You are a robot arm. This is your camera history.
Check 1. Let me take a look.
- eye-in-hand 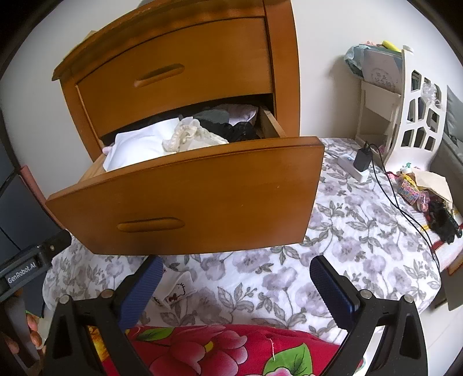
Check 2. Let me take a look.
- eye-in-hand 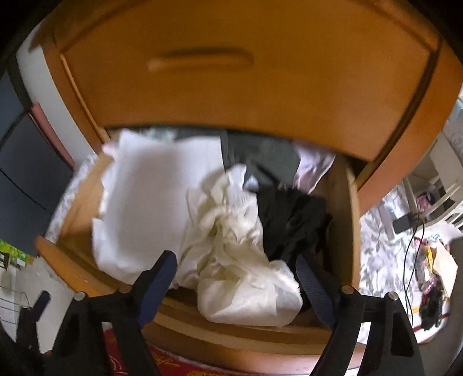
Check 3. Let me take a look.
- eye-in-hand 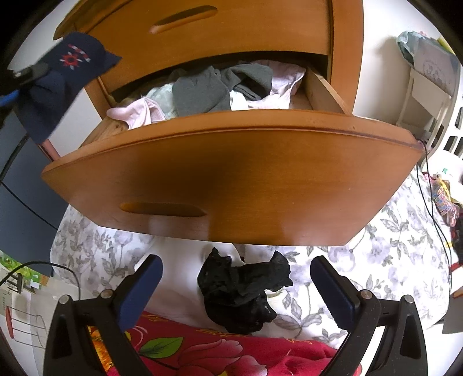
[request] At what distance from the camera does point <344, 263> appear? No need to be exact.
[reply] Point <344, 263> sits about 267 millimeters away.
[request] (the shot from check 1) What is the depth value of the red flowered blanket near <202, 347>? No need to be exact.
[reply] Roughly 107 millimeters from the viewpoint.
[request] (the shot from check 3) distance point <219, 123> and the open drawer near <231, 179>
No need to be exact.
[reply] Estimated: 37 millimeters.
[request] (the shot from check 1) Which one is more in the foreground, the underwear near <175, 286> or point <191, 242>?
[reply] Point <191, 242> is closer to the camera.
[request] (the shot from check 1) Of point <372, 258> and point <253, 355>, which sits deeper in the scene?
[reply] That's point <372, 258>.
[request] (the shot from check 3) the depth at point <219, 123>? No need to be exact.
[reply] Around 75 millimeters.
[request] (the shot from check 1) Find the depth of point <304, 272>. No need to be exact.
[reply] Close to 312 millimeters.
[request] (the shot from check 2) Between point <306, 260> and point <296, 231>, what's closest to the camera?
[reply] I'd say point <306, 260>.
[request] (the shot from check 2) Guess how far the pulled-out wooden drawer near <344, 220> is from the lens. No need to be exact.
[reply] That's 176 millimeters.
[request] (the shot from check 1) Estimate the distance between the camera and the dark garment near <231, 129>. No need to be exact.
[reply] The dark garment near <231, 129> sits about 254 millimeters away.
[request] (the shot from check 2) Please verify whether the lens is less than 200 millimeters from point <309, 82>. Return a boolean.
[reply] true
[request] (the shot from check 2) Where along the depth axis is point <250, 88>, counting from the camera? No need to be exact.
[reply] Close to 126 millimeters.
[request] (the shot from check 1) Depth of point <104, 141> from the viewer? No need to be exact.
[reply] Around 316 millimeters.
